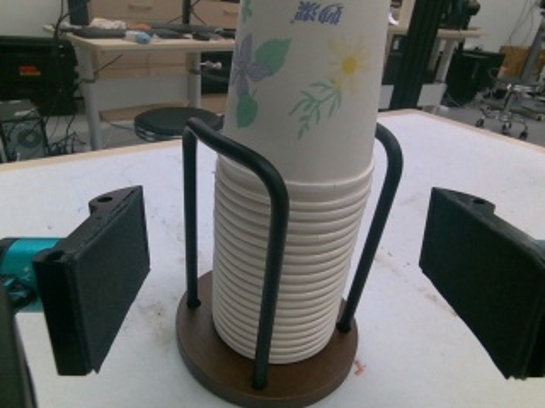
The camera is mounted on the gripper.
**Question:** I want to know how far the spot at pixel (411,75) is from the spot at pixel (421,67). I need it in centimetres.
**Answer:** 4.9 cm

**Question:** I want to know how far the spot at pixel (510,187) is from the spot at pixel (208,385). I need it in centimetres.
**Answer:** 44.2 cm

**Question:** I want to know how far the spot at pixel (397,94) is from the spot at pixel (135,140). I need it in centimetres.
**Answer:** 148.4 cm

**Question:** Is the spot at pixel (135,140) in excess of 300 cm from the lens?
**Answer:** No

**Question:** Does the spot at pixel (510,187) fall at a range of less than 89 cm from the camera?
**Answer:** Yes

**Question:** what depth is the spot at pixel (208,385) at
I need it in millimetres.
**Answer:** 186 mm

